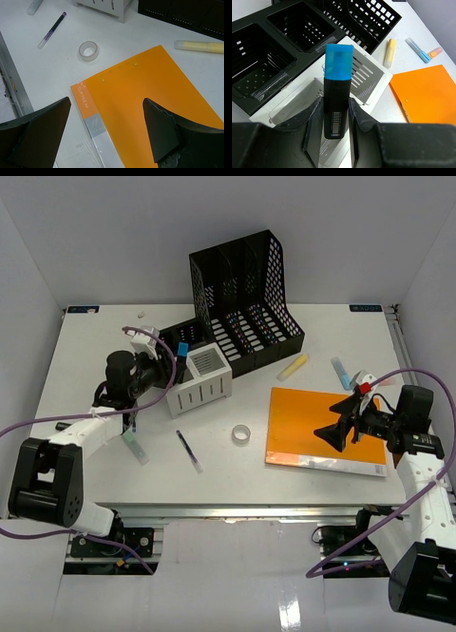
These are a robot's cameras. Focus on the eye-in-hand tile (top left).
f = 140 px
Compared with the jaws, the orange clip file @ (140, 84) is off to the right.
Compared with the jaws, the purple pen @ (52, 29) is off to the left.
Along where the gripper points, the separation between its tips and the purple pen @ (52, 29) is 30.3 cm.
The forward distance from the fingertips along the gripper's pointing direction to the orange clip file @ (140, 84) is 11.8 cm.
